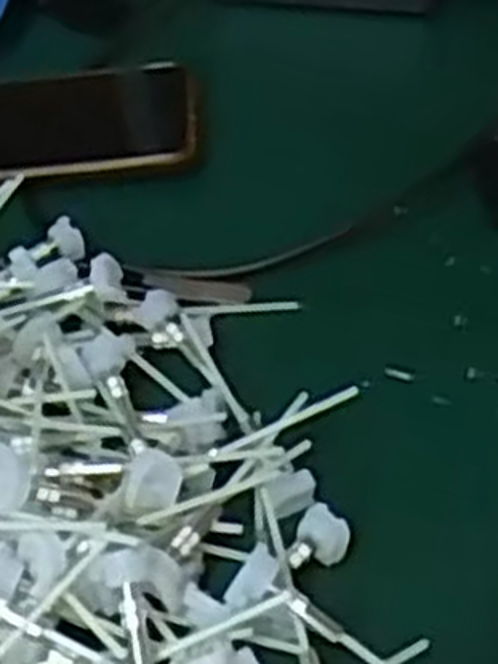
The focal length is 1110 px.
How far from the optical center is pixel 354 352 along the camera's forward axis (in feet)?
1.47

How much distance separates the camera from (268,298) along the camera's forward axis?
0.47 metres

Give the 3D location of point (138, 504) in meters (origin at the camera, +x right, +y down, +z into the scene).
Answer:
(-0.036, 0.055, 0.367)

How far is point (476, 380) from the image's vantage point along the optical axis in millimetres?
440

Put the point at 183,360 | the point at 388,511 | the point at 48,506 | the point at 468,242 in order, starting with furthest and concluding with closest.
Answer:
1. the point at 468,242
2. the point at 183,360
3. the point at 388,511
4. the point at 48,506

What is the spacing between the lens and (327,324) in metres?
0.46

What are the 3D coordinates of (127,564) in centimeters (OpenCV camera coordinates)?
(-3.6, 6.8, 34.1)

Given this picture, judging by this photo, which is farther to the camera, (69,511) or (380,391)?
(380,391)

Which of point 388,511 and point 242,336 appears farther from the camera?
point 242,336

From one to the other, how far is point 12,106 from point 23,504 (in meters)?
0.29

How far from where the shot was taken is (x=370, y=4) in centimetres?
60.8

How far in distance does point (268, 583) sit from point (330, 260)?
0.17 metres

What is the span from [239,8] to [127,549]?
376mm

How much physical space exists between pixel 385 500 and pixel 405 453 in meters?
0.02

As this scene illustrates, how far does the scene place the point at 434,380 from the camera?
0.44 metres

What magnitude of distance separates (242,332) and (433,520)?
0.355 feet

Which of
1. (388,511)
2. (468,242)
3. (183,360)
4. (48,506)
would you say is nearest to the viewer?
(48,506)

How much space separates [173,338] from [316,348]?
0.06 meters

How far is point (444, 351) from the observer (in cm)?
45.2

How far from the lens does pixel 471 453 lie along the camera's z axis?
1.383 feet

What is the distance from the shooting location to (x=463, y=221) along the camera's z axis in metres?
0.49

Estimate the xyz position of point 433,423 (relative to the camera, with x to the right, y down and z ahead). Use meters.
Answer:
(0.068, 0.033, 0.430)

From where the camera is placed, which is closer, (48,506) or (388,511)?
(48,506)
